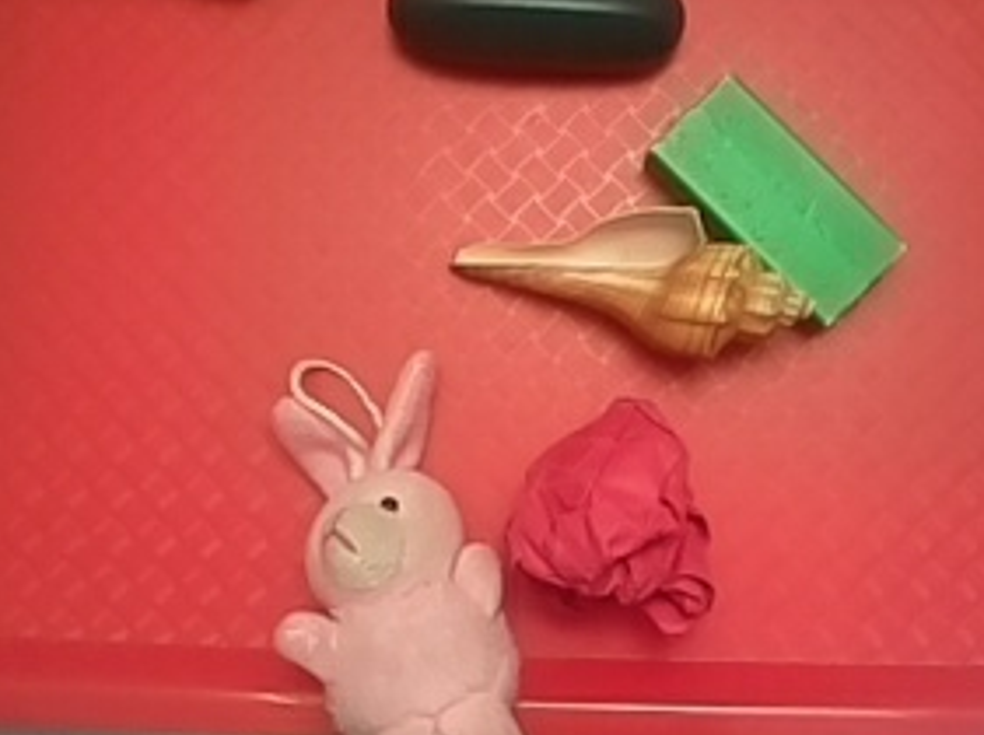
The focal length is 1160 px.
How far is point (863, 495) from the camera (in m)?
0.290
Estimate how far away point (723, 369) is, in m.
0.293
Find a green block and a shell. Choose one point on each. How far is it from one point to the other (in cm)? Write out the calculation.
Green block: pixel (775, 197), depth ≈ 28.0 cm
Shell: pixel (642, 288), depth ≈ 27.2 cm
Offset across the image ≈ 4.0 cm
Depth offset = 28.0 - 27.2 = 0.8 cm
Distance = √(offset across the image² + depth offset²) = √(4.0² + 0.8²) = 4.1 cm
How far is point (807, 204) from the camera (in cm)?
28.0
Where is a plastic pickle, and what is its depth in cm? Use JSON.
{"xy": [537, 19], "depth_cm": 28.3}
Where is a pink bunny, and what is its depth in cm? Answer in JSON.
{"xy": [393, 579], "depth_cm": 26.0}
